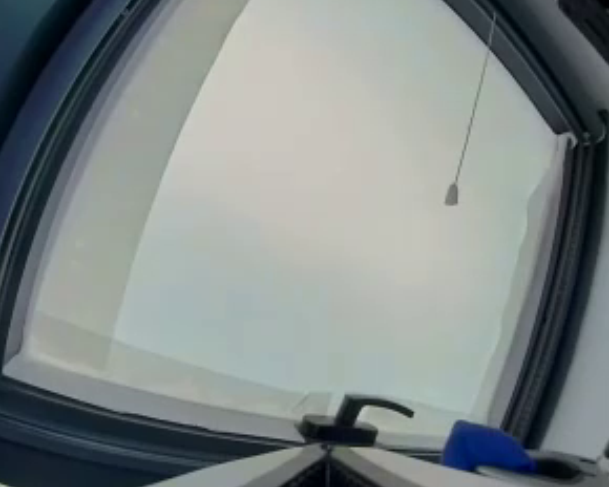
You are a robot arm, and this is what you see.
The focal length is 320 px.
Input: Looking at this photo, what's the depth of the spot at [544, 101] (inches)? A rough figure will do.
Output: 22 inches
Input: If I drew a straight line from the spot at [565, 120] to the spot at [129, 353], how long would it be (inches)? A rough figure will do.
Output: 34 inches
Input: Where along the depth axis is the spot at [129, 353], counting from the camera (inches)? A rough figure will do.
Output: 12 inches
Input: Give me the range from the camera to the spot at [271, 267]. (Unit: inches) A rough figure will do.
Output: 14 inches
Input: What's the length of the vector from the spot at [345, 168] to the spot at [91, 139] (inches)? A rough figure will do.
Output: 11 inches
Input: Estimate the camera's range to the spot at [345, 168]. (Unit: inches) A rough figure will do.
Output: 16 inches
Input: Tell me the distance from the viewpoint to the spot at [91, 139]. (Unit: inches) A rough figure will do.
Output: 11 inches
